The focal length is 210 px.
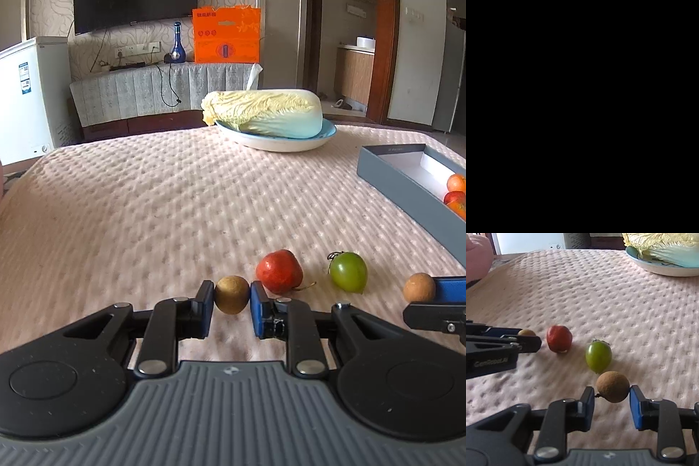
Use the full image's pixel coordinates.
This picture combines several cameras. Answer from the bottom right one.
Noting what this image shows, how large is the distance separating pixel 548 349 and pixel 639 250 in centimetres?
31.3

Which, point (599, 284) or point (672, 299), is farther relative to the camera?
point (599, 284)

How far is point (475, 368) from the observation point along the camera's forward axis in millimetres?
138

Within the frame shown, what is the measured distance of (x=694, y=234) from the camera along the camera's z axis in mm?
323

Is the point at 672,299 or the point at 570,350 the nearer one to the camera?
the point at 570,350

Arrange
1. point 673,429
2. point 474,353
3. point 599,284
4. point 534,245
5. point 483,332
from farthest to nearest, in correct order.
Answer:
1. point 534,245
2. point 599,284
3. point 483,332
4. point 474,353
5. point 673,429

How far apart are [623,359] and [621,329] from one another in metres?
0.05

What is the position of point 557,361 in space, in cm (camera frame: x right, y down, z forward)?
(-2.8, 1.3, 24.2)

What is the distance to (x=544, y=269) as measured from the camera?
0.46 metres

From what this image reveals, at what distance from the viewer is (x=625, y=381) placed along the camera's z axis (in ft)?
0.48

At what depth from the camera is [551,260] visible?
1.671ft

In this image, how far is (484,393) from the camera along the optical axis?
22.0cm

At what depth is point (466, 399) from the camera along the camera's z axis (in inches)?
8.47

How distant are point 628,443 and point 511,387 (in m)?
0.14

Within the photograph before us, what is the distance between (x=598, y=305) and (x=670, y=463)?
28.5 centimetres

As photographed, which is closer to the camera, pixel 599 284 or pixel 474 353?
pixel 474 353

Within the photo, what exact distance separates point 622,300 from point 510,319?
181 millimetres

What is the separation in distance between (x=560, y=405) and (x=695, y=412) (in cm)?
6.0

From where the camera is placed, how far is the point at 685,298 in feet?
0.99

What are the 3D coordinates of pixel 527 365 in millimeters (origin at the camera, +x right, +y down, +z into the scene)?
(-65, 19, 244)

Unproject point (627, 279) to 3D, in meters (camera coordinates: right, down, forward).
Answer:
(0.081, -0.130, 0.373)

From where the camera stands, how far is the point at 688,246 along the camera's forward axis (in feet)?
1.08

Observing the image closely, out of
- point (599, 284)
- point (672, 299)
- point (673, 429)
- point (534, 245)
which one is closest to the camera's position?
point (673, 429)
